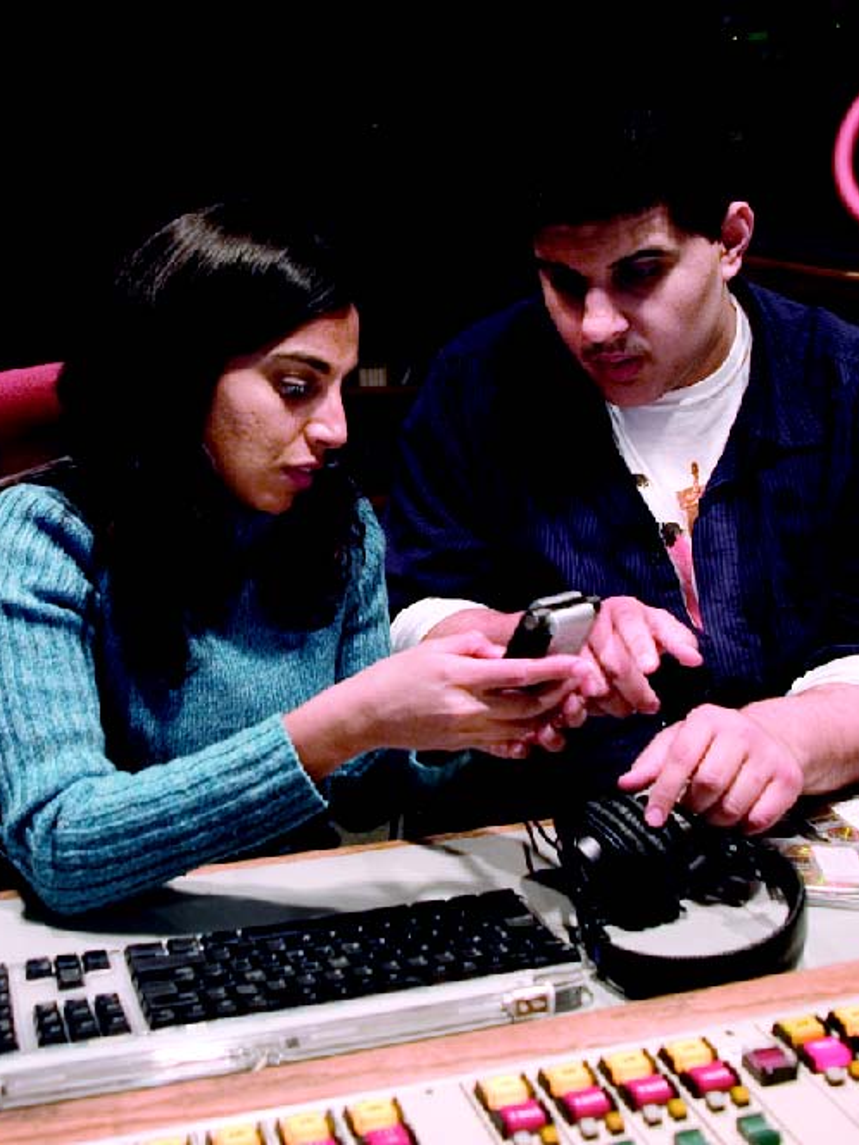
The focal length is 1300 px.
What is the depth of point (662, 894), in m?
1.195
